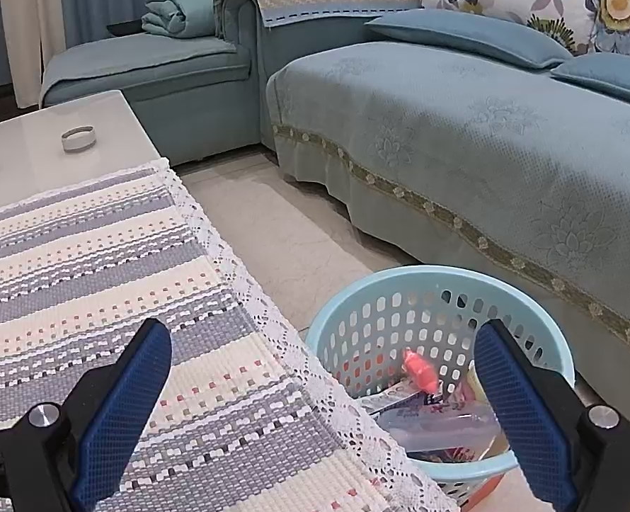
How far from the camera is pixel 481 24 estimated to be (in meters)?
1.043

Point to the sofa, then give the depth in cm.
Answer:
(575, 178), 57.5 cm

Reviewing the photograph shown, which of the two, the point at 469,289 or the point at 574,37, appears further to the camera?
the point at 574,37

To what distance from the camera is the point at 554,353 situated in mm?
393

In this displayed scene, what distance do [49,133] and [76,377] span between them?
2.443ft

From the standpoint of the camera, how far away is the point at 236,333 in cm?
34.3

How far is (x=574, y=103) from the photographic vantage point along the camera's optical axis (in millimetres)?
721

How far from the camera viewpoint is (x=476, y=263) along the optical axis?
812 mm

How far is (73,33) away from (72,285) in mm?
2156

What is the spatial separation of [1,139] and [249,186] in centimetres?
79.9

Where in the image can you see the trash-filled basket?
(385,292)

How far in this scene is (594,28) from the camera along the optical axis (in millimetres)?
896

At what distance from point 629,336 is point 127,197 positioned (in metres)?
0.789

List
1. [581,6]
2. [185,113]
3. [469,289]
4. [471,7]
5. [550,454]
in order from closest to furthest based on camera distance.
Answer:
1. [550,454]
2. [469,289]
3. [581,6]
4. [471,7]
5. [185,113]

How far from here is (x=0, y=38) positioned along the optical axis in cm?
168.6

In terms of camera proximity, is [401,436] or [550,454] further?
[401,436]

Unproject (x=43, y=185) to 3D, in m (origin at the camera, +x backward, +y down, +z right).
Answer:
(-0.598, -0.102, -0.438)

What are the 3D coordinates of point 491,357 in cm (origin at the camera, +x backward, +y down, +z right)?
(-10.2, 2.6, 4.4)

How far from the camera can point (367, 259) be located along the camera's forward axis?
1.067 m
